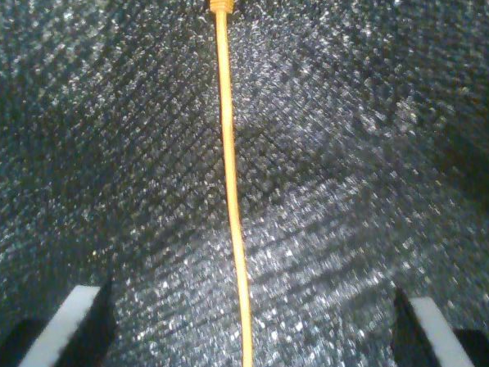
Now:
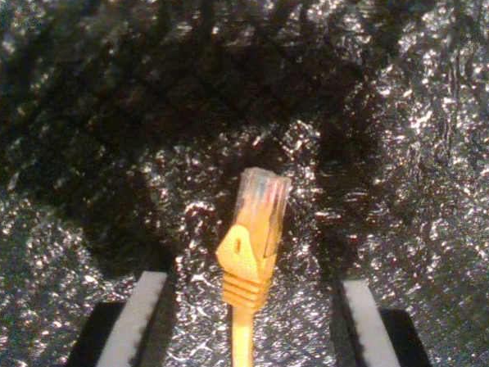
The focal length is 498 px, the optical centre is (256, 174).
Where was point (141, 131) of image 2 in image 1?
out of view
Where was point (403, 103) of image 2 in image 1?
out of view
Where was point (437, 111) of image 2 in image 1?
out of view
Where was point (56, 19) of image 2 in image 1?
out of view
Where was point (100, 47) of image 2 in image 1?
out of view
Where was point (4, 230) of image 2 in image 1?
out of view
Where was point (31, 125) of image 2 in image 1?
out of view
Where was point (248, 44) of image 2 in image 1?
out of view
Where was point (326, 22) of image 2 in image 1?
out of view
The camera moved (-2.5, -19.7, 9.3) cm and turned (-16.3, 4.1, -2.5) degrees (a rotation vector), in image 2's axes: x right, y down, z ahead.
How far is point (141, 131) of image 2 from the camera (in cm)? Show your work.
Match in image 1: out of view, so can't triangulate
Depth by eye ≈ 12.7 cm
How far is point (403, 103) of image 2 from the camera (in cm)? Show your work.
Match in image 1: out of view, so can't triangulate
Depth by eye ≈ 13.6 cm
